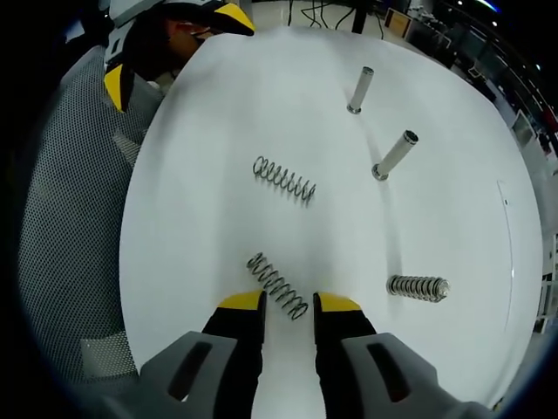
[request] Estimate the distance between the camera and pixel 384,259. Tell me briefly.
[reply] Pixel 384,259 has a depth from the camera of 13.2 centimeters.
[request] I want to know how far the worktop near 200,236 is from the camera. Answer in a sentence.
[reply] From where the picture was taken, the worktop near 200,236 is about 13.7 centimeters away.
[request] Give the depth of the spring near 270,278 relative to the camera. Answer in a sentence.
[reply] The z-distance from the camera to the spring near 270,278 is 12.7 centimeters.
[request] Range to pixel 390,140? Tell me briefly.
[reply] The z-distance from the camera to pixel 390,140 is 16.6 centimeters.
[request] Of pixel 254,88 and pixel 180,221, which is a longer way from the camera? Answer in a sentence.
[reply] In terms of distance to the camera, between pixel 254,88 and pixel 180,221 the larger belongs to pixel 254,88.
